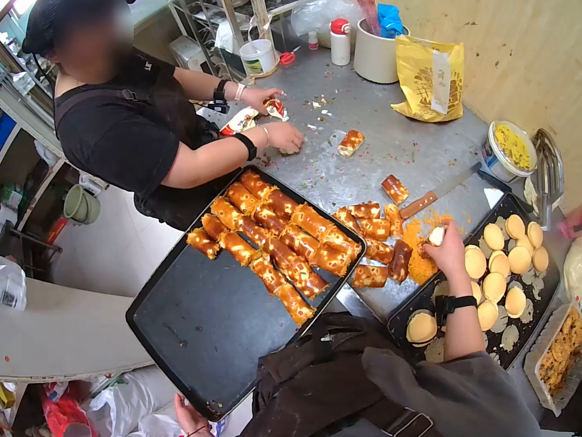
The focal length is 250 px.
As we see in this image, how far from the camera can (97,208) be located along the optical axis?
64.63 inches

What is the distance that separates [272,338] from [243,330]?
0.072 meters

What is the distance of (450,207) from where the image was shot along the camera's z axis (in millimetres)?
604

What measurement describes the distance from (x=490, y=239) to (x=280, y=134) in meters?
0.659

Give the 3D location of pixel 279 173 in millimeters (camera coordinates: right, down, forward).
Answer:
(-34, -130, 713)

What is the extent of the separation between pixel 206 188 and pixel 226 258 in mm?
204

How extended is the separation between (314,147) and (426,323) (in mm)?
570

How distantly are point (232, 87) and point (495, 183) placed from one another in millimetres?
894

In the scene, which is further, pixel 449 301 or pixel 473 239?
pixel 473 239

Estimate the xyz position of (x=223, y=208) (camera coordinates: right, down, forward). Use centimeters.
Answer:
(-17.5, -2.6, 63.7)

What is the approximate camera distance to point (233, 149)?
0.547 metres

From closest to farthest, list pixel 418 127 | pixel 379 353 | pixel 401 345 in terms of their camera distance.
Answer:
1. pixel 379 353
2. pixel 401 345
3. pixel 418 127

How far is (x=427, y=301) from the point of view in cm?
52.4

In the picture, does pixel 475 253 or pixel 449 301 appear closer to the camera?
pixel 449 301

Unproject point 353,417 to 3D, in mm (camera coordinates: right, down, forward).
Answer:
(61, 201, 187)

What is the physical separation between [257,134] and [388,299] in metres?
0.518

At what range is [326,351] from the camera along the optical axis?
0.393 m

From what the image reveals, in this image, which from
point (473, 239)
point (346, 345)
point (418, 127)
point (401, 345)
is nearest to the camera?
point (346, 345)

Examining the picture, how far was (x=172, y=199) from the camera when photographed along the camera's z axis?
62.4 cm

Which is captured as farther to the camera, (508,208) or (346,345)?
(508,208)

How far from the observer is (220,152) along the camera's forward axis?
52.8 centimetres

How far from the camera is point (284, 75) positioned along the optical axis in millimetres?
850

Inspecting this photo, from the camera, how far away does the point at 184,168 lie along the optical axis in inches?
19.23
